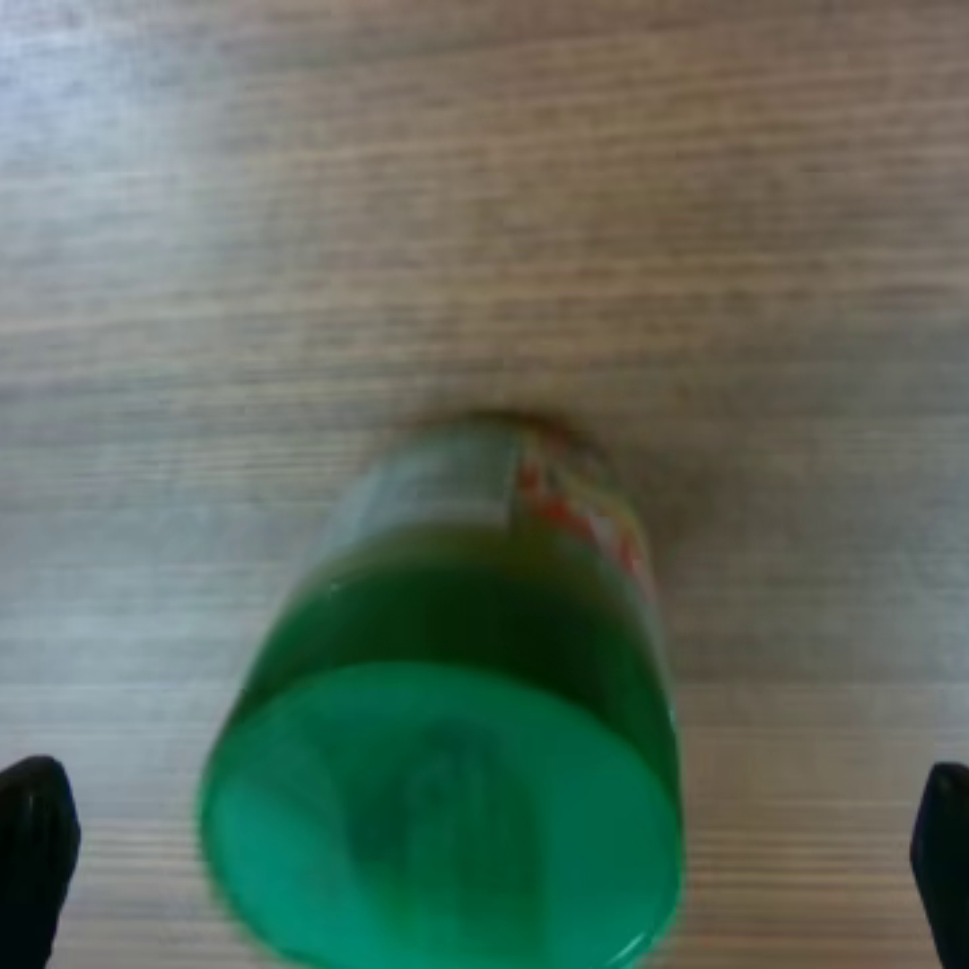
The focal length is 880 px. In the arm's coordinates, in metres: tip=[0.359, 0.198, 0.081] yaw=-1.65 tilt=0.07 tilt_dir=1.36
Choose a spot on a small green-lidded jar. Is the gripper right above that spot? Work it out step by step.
Small green-lidded jar: pixel (440, 808)
Spot straight below the gripper: (496, 773)
Gap right in the image ≈ -0.007 m
Gap up in the image ≈ -0.005 m
Image right, in the arm's axes = (cos(yaw), sin(yaw)) = (cos(-1.65), sin(-1.65)) = (-0.079, -0.997)
Image up, in the arm's axes = (-sin(yaw), cos(yaw)) = (0.997, -0.079)
Move = gap right × image right + gap up × image up = -0.007 × (-0.079, -0.997) + (-0.005) × (0.997, -0.079) = (-0.004, 0.007) m
New position = tip + move = (0.359, 0.198) + (-0.004, 0.007) = (0.355, 0.205) m
Length of the move = √((-0.004)² + 0.007²) = 0.008 m
Lined up (within 0.02 m)? 0.008 < 0.02, so yes
